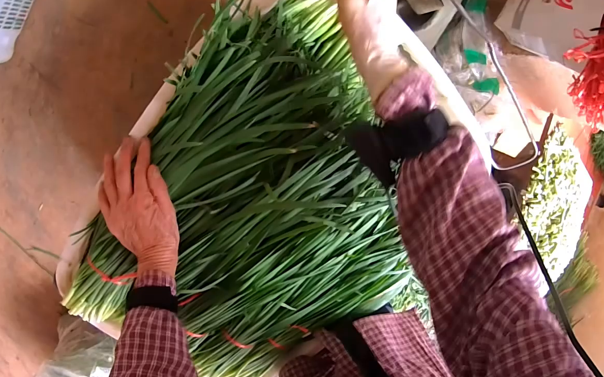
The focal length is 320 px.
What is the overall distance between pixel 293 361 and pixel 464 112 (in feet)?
1.70

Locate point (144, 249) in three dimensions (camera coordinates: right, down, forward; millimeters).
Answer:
(-190, 74, 345)

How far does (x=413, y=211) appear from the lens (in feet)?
0.91

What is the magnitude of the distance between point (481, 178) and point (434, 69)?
0.22 m

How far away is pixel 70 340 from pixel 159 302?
0.64 m

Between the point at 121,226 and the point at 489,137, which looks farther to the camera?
the point at 489,137

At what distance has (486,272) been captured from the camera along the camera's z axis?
0.765 ft

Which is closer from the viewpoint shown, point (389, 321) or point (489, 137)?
point (389, 321)

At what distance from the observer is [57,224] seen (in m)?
0.70

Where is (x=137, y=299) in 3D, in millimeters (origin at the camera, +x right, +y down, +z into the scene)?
(-187, 130, 315)

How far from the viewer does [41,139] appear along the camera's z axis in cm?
61.2

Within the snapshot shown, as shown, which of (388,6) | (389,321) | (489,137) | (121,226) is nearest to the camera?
(388,6)

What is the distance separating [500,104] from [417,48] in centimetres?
52.8

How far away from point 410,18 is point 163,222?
0.65m

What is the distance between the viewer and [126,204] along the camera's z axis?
0.32 metres

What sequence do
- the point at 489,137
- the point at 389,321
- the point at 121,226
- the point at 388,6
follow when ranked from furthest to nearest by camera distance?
the point at 489,137 > the point at 389,321 > the point at 121,226 > the point at 388,6

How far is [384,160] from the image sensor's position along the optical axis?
0.987 ft

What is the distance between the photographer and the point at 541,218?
1.643ft

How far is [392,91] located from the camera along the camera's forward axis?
0.26 metres

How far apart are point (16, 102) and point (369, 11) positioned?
0.87 metres

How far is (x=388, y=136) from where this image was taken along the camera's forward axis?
0.29 metres

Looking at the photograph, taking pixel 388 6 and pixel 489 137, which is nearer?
pixel 388 6

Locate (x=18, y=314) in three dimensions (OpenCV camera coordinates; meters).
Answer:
(-1.057, 0.485, 0.769)
